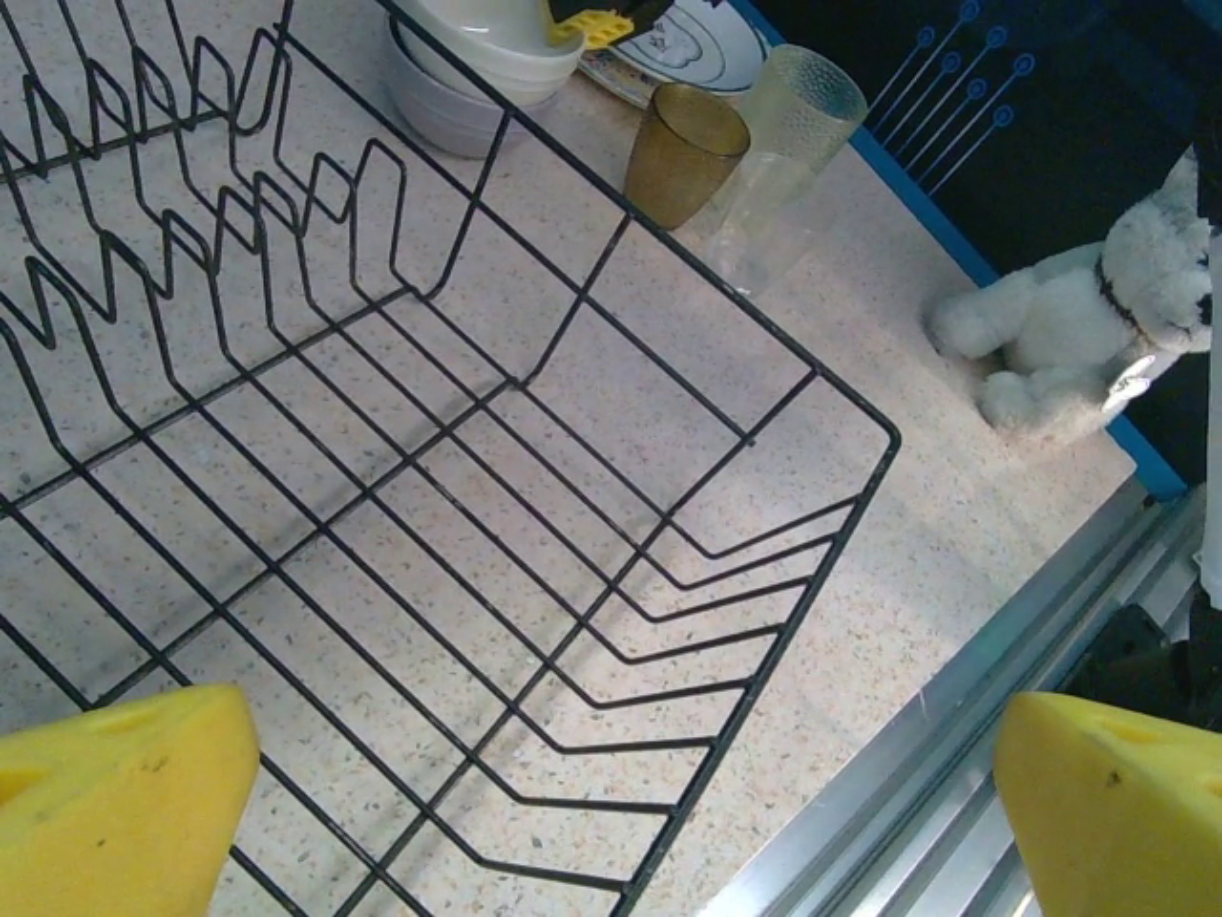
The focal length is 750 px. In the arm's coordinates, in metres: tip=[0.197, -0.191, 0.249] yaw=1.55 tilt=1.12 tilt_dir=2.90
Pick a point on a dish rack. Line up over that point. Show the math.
Dish rack: pixel (396, 440)
Spot straight below the gripper: (368, 878)
Gap right in the picture: about -0.022 m (measured parallel to the ground, though from here the point appears right of the landing spot)
Gap up in the picture: about 0.193 m
Picture right, in the arm's axes = (cos(yaw), sin(yaw)) = (cos(1.55), sin(1.55)) = (0.021, 1.000)
Picture up, in the arm's axes = (-sin(yaw), cos(yaw)) = (-1.000, 0.021)
Move = gap right * picture right + gap up * picture up = -0.022 * (0.021, 1.000) + 0.193 * (-1.000, 0.021) = (-0.193, -0.018) m
Target = tip + move = (0.197, -0.191) + (-0.193, -0.018) = (0.004, -0.209) m
Distance to move = sqrt((-0.193)^2 + (-0.018)^2) = 0.194 m
Lined up before moving (within 0.02 m)? 0.194 >= 0.02, so no
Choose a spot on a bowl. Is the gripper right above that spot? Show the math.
Bowl: pixel (510, 65)
Spot straight below the gripper: (368, 878)
Gap right in the picture: about -0.009 m (measured parallel to the ground, though from here the point appears right of the landing spot)
Gap up in the picture: about 0.393 m
Picture right, in the arm's axes = (cos(yaw), sin(yaw)) = (cos(1.55), sin(1.55)) = (0.021, 1.000)
Picture up, in the arm's axes = (-sin(yaw), cos(yaw)) = (-1.000, 0.021)
Move = gap right * picture right + gap up * picture up = -0.009 * (0.021, 1.000) + 0.393 * (-1.000, 0.021) = (-0.393, -0.001) m
Target = tip + move = (0.197, -0.191) + (-0.393, -0.001) = (-0.196, -0.192) m
Distance to move = sqrt((-0.393)^2 + (-0.001)^2) = 0.393 m
Lined up (within 0.02 m)? 0.393 >= 0.02, so no
